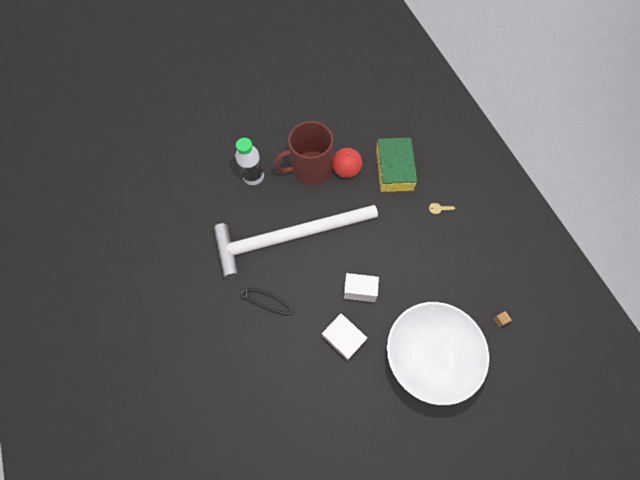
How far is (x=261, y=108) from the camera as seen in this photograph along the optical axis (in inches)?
39.88

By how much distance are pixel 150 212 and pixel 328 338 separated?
46.3 centimetres

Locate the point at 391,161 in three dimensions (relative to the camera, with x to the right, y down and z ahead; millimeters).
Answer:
(150, -165, 903)

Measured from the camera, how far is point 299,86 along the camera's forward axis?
3.402 ft

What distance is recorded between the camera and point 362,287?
79.1 centimetres

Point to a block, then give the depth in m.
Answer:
(361,287), 0.791 m

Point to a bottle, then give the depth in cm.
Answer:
(249, 162), 85.6 cm

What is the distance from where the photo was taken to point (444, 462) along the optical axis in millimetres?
715

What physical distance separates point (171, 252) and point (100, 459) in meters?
0.382

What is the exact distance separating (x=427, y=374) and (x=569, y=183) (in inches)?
61.66

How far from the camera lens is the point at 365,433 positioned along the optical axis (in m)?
0.735

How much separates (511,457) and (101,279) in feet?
2.679

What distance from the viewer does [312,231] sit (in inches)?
34.02

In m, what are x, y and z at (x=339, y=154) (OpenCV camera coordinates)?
(0.041, -0.178, 0.894)

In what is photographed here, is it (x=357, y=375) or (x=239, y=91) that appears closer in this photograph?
(x=357, y=375)

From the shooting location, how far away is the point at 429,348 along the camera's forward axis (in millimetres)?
785

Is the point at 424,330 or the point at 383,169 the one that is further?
the point at 383,169

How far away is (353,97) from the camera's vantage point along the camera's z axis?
1021 millimetres

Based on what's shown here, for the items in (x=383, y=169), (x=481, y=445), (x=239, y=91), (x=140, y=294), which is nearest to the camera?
(x=481, y=445)
